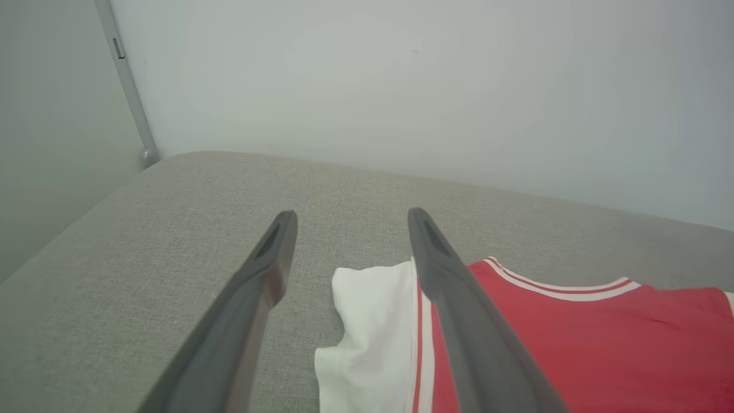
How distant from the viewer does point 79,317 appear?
21.3cm

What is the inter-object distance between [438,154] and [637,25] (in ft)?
1.29

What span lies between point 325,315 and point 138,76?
2.082ft

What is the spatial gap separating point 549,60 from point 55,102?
815 mm

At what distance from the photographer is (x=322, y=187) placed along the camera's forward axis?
15.54 inches

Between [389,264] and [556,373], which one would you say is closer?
[556,373]

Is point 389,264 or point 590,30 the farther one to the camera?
point 590,30

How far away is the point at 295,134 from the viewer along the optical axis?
0.60m

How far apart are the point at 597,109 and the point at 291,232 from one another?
66.2 cm

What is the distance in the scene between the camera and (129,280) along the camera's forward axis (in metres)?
0.24

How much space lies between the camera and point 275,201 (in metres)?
0.35

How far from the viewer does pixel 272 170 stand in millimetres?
425

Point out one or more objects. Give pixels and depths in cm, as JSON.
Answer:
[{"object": "wall", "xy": [402, 86], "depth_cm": 52.9}]

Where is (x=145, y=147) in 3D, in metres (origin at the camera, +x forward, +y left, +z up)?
(0.622, 0.494, 0.115)

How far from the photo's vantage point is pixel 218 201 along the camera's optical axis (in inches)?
13.49

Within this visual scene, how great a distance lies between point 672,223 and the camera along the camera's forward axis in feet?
1.47

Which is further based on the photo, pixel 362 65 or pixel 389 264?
pixel 362 65

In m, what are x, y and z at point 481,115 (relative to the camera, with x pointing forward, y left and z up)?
(0.548, -0.227, 0.162)
